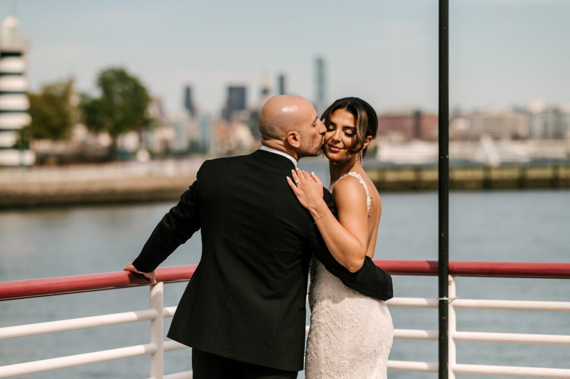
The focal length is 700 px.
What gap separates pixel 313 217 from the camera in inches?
103

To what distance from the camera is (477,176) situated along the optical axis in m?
74.7

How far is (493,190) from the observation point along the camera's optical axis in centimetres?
7525

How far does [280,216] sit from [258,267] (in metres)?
0.21

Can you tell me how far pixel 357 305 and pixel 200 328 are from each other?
2.07ft

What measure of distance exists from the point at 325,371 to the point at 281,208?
2.43 feet

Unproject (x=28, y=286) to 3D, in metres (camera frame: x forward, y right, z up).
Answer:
(2.94, -1.08, -0.41)

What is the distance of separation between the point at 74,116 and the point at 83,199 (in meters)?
11.0

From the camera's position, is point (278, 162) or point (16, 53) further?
point (16, 53)

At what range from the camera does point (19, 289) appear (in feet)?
9.54

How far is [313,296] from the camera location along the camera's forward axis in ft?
9.41

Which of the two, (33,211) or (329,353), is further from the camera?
(33,211)

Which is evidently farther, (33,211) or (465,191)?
(465,191)

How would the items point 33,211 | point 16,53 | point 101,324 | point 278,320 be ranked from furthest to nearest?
point 16,53 → point 33,211 → point 101,324 → point 278,320

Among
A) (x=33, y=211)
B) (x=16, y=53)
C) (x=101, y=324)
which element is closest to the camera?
(x=101, y=324)

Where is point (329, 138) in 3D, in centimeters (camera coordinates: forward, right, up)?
(292, 19, 21)

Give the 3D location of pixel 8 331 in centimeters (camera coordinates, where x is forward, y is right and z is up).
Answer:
(286, -114, -58)

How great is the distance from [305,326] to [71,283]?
1049 mm

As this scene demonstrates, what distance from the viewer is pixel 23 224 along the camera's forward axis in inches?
1847

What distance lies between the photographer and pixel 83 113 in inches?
2840

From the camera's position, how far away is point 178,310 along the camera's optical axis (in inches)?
110

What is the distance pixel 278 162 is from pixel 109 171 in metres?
64.0

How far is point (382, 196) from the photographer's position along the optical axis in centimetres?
7662
